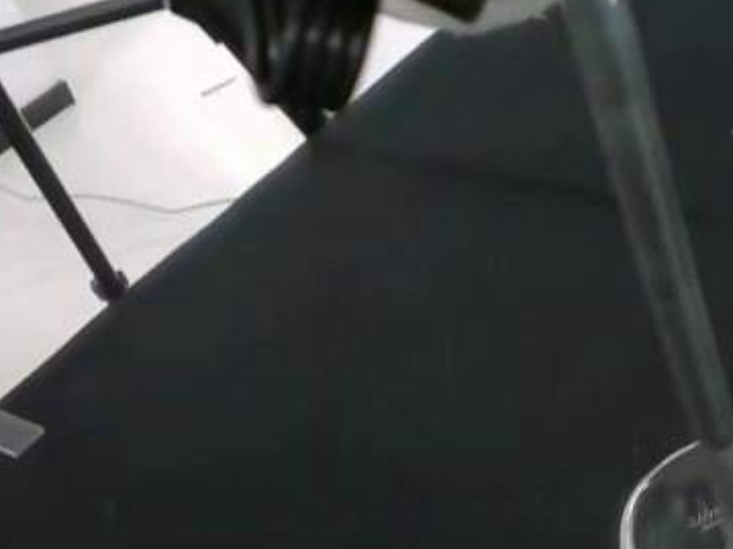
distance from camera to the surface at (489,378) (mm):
502
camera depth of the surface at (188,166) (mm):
2278
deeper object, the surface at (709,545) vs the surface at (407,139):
surface at (407,139)
